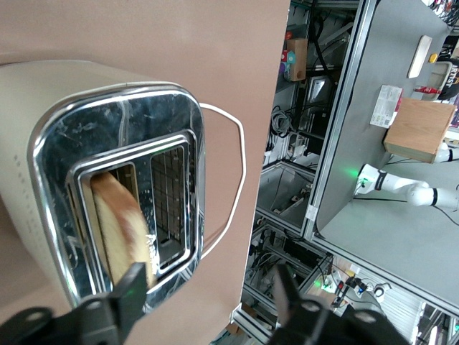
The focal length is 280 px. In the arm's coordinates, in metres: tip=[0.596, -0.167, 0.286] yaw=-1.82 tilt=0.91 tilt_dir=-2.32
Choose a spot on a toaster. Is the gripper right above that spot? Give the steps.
Toaster: at (79, 120)
Spot straight below the gripper: (134, 218)
Gap right in the picture ≈ -0.010 m
Gap up in the picture ≈ 0.075 m
Picture right, in the arm's axes = (cos(yaw), sin(yaw)) = (cos(-1.82), sin(-1.82)) = (-0.247, -0.969)
Picture up, in the arm's axes = (-sin(yaw), cos(yaw)) = (0.969, -0.247)
Move = gap right * picture right + gap up * picture up = -0.010 * (-0.247, -0.969) + 0.075 * (0.969, -0.247) = (0.075, -0.009) m
Goal = tip + move = (0.596, -0.167) + (0.075, -0.009) = (0.671, -0.176) m
Length of the move = sqrt(0.075^2 + (-0.009)^2) = 0.076 m
Lined up (within 0.02 m)? 0.076 >= 0.02, so no
